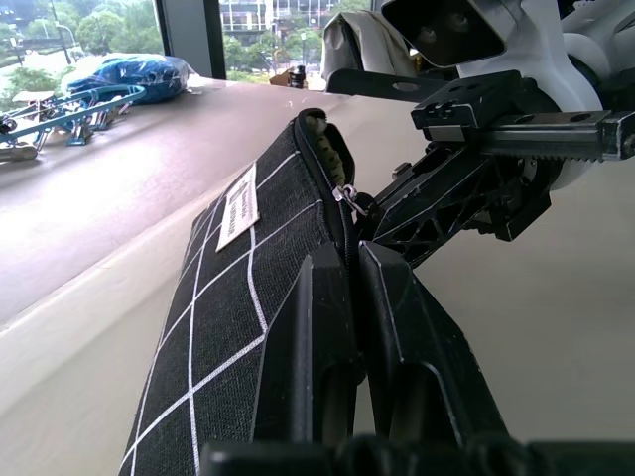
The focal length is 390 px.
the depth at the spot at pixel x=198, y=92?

roughly 615mm

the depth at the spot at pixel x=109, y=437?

roughly 154mm

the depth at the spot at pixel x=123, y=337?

roughly 198mm

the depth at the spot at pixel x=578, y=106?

roughly 147mm

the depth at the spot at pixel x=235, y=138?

roughly 445mm

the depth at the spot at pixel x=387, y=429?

roughly 68mm

